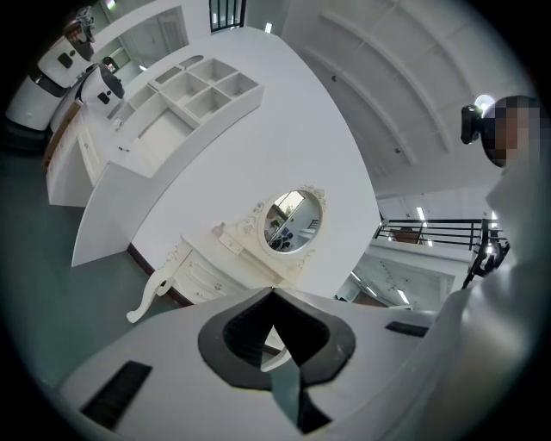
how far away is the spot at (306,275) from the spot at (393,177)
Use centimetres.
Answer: About 532.9 cm apart.
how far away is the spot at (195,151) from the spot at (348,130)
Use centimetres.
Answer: About 163.6 cm apart.
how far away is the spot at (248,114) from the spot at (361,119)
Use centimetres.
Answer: About 444.7 cm apart.
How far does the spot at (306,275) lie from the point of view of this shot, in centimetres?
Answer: I'd say 109.3 cm.
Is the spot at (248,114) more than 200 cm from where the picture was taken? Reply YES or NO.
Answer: NO.
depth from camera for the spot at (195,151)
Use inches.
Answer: I'd estimate 34.6 in.
